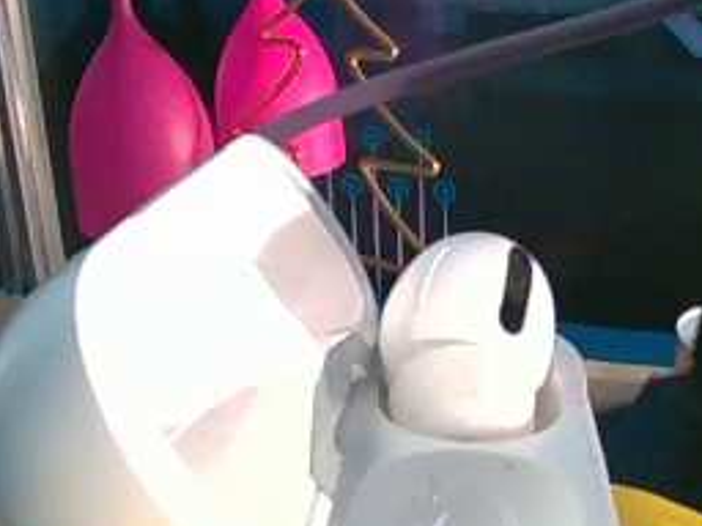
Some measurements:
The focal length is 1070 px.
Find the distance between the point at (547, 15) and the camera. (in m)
It's about 0.712 meters away.

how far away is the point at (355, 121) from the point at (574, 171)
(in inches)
About 6.5 inches, straight-line.

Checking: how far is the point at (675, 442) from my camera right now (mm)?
The point at (675, 442) sits about 166 millimeters away.

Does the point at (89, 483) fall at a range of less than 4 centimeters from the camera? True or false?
false

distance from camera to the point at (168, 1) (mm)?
It's 810 millimeters away.

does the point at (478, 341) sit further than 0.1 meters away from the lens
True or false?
false

